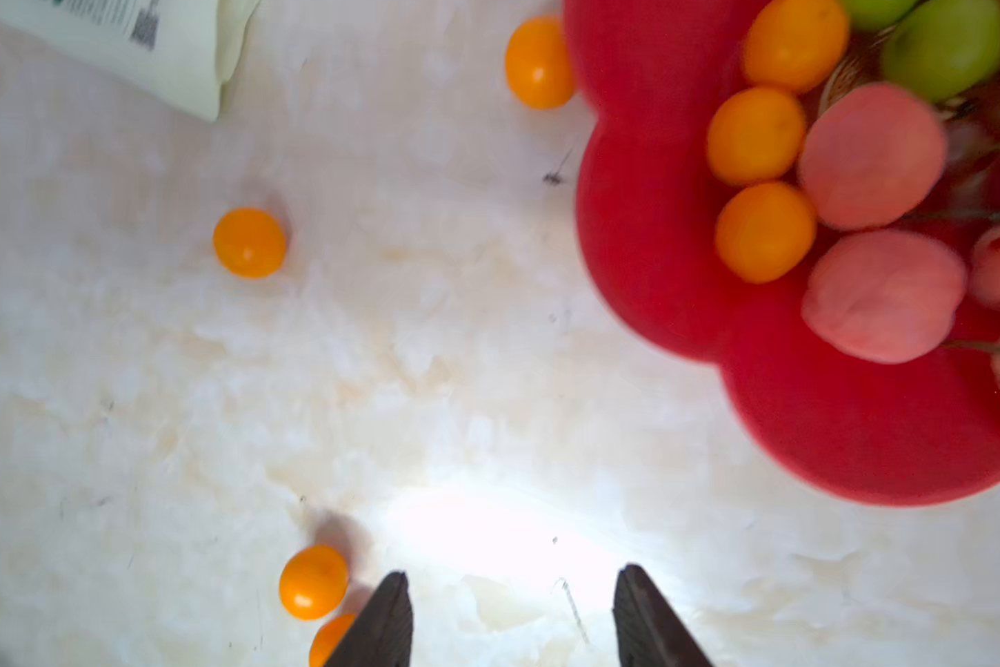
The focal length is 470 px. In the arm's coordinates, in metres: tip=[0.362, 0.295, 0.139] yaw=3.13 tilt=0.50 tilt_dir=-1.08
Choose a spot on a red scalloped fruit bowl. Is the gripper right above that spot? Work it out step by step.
Red scalloped fruit bowl: at (896, 436)
Going straight down, the gripper lands at: (578, 435)
Gap right in the image: about 0.108 m
Gap up in the image: about 0.015 m
Image right, in the arm's axes = (cos(yaw), sin(yaw)) = (cos(3.13), sin(3.13)) = (-1.000, 0.012)
Image up, in the arm's axes = (-sin(yaw), cos(yaw)) = (-0.012, -1.000)
Move = gap right * image right + gap up * image up = 0.108 * (-1.000, 0.012) + 0.015 * (-0.012, -1.000) = (-0.108, -0.014) m
Goal = tip + move = (0.362, 0.295) + (-0.108, -0.014) = (0.254, 0.281) m
Distance to move = sqrt((-0.108)^2 + (-0.014)^2) = 0.109 m
Lined up (within 0.02 m)? 0.109 >= 0.02, so no
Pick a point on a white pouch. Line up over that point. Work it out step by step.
White pouch: at (142, 5)
Going straight down, the gripper lands at: (578, 435)
Gap right in the image: about -0.221 m
Gap up in the image: about 0.204 m
Image right, in the arm's axes = (cos(yaw), sin(yaw)) = (cos(3.13), sin(3.13)) = (-1.000, 0.012)
Image up, in the arm's axes = (-sin(yaw), cos(yaw)) = (-0.012, -1.000)
Move = gap right * image right + gap up * image up = -0.221 * (-1.000, 0.012) + 0.204 * (-0.012, -1.000) = (0.219, -0.207) m
Goal = tip + move = (0.362, 0.295) + (0.219, -0.207) = (0.581, 0.088) m
Distance to move = sqrt(0.219^2 + (-0.207)^2) = 0.301 m
Lined up before the move (within 0.02 m)? 0.301 >= 0.02, so no
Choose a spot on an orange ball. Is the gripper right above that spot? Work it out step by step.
Orange ball: at (312, 585)
Going straight down, the gripper lands at: (578, 435)
Gap right in the image: about -0.126 m
Gap up in the image: about -0.069 m
Image right, in the arm's axes = (cos(yaw), sin(yaw)) = (cos(3.13), sin(3.13)) = (-1.000, 0.012)
Image up, in the arm's axes = (-sin(yaw), cos(yaw)) = (-0.012, -1.000)
Move = gap right * image right + gap up * image up = -0.126 * (-1.000, 0.012) + (-0.069) * (-0.012, -1.000) = (0.127, 0.067) m
Goal = tip + move = (0.362, 0.295) + (0.127, 0.067) = (0.489, 0.362) m
Distance to move = sqrt(0.127^2 + 0.067^2) = 0.144 m
Lined up (within 0.02 m)? 0.144 >= 0.02, so no
